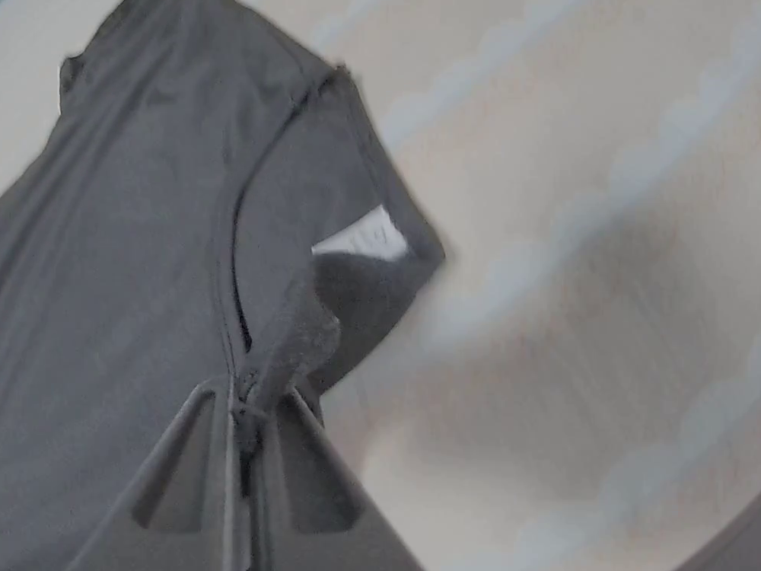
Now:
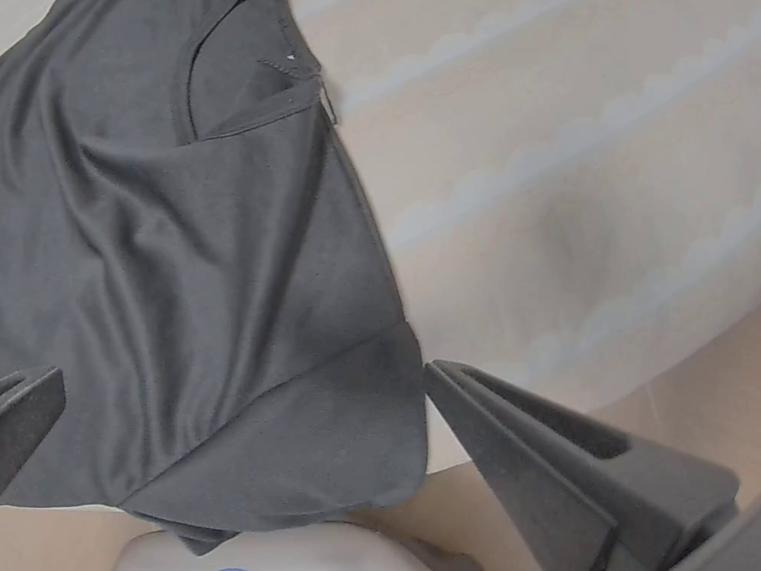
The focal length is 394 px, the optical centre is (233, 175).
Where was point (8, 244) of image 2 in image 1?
[19, 461]
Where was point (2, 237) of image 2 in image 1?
[12, 450]
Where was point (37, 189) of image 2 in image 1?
[46, 393]
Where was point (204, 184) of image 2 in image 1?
hidden
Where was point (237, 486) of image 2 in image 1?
out of view
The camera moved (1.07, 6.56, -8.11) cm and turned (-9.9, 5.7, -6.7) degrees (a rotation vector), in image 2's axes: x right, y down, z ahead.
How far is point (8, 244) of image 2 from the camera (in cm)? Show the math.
In image 1: (19, 461)
Lens distortion: too large to triangulate
Depth ≈ 27.3 cm
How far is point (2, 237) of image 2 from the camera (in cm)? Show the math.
In image 1: (12, 450)
Lens distortion: too large to triangulate
Depth ≈ 28.0 cm
